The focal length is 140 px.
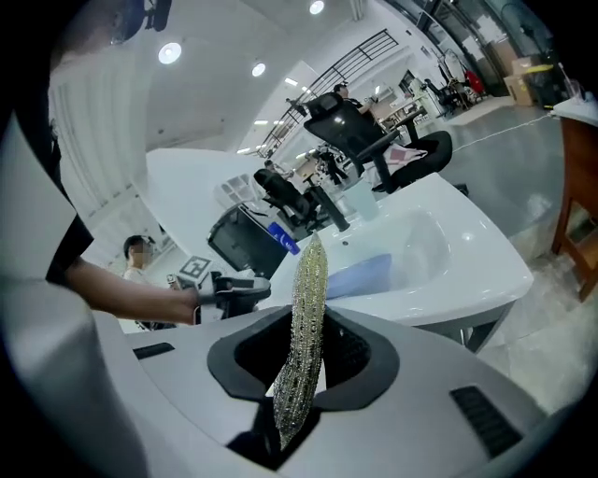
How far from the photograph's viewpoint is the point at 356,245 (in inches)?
17.37

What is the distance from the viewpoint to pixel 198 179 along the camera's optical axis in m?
2.31

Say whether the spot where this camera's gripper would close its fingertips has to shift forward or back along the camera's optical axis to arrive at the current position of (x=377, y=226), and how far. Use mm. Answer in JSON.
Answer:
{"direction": "forward", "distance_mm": 276}

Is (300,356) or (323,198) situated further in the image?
(323,198)

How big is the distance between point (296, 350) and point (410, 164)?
0.76 metres

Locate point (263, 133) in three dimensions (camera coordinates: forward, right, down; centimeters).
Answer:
(507.8, -188.3, -450.1)

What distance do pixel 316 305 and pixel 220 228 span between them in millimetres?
1623

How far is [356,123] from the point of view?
31.46 inches

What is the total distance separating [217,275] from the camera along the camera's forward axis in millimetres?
245

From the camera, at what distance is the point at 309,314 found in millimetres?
83

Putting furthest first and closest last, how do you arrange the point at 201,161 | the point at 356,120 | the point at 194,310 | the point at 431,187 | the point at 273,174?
the point at 201,161 > the point at 273,174 > the point at 356,120 > the point at 431,187 > the point at 194,310

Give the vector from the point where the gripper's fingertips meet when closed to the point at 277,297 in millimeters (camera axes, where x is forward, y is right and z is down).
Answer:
(367, -99, 159)

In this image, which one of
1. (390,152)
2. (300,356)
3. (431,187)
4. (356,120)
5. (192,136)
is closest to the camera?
(300,356)

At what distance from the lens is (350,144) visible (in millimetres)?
767

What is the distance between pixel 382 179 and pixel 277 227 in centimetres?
58.1

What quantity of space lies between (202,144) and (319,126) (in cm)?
626.9

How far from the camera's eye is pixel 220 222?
4.455 feet

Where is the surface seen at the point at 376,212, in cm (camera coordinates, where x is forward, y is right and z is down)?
(39.6, 20.8, -7.7)

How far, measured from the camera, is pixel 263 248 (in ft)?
5.14

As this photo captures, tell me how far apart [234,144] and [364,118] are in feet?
21.94

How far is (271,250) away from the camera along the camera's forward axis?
1.62 m

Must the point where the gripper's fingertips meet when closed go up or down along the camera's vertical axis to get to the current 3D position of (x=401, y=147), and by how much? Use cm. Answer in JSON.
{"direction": "up", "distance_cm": 44.2}

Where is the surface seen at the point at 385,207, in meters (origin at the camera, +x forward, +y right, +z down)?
(0.399, 0.242, -0.093)

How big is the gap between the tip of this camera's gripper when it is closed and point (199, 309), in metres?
0.23

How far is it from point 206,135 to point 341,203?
20.237 ft

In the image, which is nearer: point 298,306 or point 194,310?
point 298,306

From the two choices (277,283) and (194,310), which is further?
(277,283)
